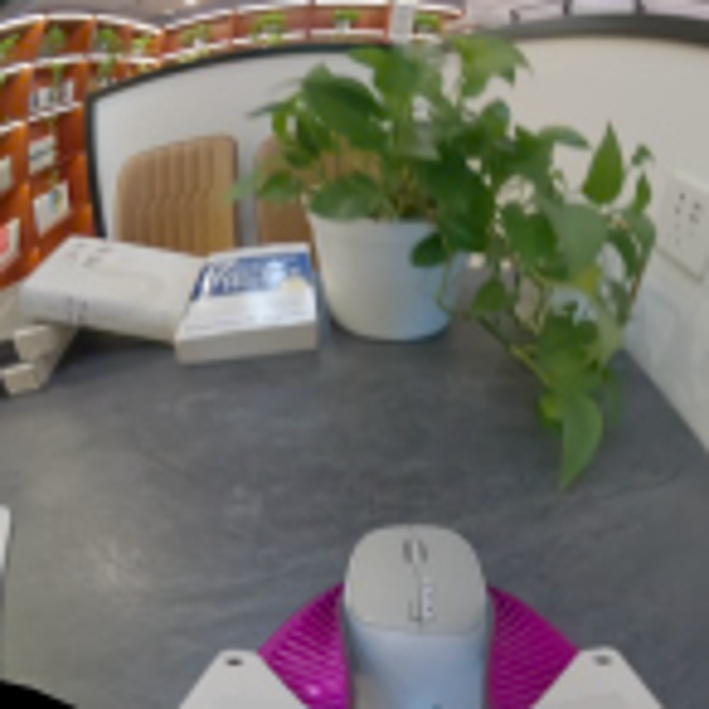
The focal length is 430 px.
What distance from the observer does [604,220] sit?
0.23 m

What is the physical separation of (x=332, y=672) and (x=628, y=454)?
318 millimetres

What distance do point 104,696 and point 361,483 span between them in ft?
0.76

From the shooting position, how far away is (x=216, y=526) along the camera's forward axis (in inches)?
9.88

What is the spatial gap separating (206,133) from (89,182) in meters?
0.46

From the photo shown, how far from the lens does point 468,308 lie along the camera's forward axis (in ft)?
1.55

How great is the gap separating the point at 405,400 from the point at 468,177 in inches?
7.28

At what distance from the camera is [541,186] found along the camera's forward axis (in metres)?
0.26

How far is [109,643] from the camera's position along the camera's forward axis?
177 millimetres

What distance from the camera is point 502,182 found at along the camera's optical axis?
0.27 meters

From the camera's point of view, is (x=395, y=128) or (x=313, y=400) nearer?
(x=395, y=128)

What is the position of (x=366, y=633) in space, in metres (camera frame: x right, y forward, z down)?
(0.001, 0.104, 0.080)

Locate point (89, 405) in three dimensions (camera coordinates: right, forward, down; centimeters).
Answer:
(-26.0, 35.2, 3.6)

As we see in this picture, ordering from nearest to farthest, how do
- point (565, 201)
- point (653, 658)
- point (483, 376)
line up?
point (653, 658) → point (565, 201) → point (483, 376)

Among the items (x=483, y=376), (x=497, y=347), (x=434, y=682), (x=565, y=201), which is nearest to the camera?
(x=434, y=682)

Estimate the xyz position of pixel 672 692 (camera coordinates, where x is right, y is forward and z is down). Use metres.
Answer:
(0.185, 0.131, 0.192)

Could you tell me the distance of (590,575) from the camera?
21.1 cm

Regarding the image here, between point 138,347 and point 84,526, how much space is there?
225 mm

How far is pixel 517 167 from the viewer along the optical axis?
265 millimetres

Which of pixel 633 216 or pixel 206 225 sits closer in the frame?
pixel 633 216

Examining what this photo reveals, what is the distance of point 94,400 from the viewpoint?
1.170 ft

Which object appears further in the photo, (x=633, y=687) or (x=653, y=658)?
(x=653, y=658)

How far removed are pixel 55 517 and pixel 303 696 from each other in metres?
0.29
